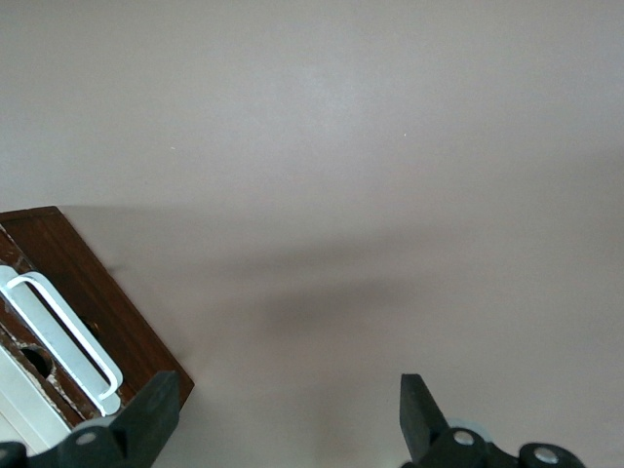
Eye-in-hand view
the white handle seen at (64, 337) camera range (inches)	17.1
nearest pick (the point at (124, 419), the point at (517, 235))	point at (124, 419)
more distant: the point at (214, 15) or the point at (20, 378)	point at (214, 15)
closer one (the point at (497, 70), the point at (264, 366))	point at (497, 70)
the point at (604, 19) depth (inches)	20.0
